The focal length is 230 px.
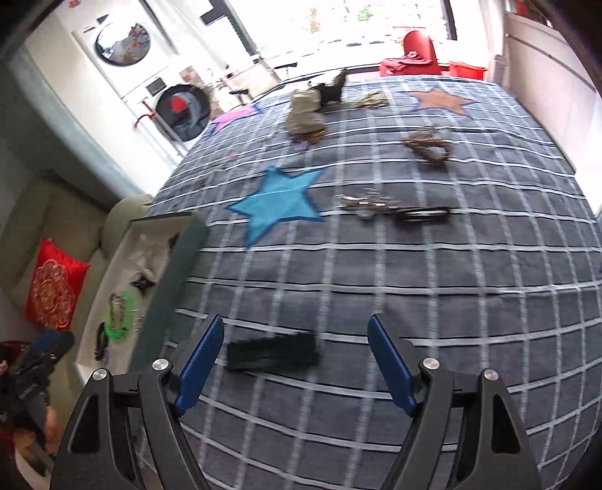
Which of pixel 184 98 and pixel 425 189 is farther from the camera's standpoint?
pixel 184 98

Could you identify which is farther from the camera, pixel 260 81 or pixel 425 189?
pixel 260 81

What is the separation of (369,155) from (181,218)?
254mm

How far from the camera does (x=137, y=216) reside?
57.0cm

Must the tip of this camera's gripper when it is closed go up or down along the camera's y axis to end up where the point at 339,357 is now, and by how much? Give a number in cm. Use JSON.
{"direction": "down", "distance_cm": 3.6}

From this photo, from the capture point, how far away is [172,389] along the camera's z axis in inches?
2.48

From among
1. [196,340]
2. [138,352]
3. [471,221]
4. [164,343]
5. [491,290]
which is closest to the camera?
[196,340]

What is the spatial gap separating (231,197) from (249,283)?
14.5 cm

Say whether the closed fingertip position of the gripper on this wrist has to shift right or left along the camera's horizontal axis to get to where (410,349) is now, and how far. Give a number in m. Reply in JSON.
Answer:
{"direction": "right", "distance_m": 0.045}

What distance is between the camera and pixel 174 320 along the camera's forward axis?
231mm

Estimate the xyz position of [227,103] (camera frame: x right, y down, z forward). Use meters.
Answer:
(-0.620, -1.423, 1.738)

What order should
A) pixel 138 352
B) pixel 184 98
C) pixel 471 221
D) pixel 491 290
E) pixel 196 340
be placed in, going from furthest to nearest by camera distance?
1. pixel 184 98
2. pixel 138 352
3. pixel 471 221
4. pixel 491 290
5. pixel 196 340

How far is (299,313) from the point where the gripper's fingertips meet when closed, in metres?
0.057

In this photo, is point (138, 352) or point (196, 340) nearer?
point (196, 340)

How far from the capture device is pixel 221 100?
5.538 feet

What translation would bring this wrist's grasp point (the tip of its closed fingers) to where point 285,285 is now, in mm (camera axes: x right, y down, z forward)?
(-9, -12, 74)

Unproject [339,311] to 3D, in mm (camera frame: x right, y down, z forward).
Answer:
(35, 41, 174)

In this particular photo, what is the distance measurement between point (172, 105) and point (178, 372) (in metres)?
1.877

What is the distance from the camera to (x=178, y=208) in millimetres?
351

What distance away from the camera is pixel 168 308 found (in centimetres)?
22.9

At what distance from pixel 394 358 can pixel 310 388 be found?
97 mm

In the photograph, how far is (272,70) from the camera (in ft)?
4.421

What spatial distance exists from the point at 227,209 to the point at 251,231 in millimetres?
66

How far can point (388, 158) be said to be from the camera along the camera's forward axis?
0.237 metres

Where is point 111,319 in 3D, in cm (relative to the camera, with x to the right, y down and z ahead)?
(-28.1, 9.5, 26.5)

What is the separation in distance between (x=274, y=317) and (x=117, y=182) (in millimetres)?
1050

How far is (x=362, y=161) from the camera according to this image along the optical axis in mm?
248
